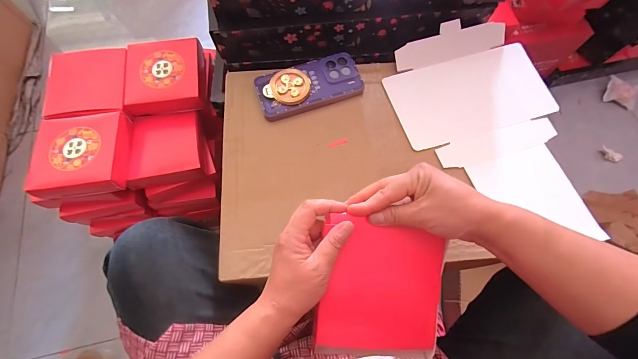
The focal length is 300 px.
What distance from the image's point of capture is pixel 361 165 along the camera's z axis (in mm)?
407

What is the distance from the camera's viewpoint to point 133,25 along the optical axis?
1.11 metres

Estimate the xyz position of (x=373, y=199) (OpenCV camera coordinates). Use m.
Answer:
(0.055, 0.020, 0.305)

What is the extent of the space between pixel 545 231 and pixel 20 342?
104.0 cm

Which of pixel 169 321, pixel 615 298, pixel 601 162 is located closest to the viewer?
pixel 615 298

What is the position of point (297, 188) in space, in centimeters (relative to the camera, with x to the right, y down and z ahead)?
(-2.9, 1.2, 40.0)

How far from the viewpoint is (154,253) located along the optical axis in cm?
34.0

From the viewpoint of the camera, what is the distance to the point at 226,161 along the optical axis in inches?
16.06

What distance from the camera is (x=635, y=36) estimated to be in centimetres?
82.2

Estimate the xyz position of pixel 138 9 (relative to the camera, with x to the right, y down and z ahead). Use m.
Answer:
(-0.676, -0.637, 1.131)

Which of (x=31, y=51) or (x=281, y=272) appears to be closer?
(x=281, y=272)

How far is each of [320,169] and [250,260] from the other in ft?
0.47

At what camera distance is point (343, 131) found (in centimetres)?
42.7

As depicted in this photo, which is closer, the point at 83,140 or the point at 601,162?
the point at 83,140

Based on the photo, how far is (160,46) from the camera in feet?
1.83

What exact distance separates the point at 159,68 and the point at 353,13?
1.175 ft

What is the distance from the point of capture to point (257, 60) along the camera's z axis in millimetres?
476

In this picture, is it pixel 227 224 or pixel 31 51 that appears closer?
pixel 227 224

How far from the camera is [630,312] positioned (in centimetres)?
21.9

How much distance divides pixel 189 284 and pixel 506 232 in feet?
1.08

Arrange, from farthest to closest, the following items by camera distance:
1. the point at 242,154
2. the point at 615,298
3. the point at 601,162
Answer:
the point at 601,162, the point at 242,154, the point at 615,298

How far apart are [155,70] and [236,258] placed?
1.306 ft

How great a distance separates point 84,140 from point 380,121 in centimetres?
47.4
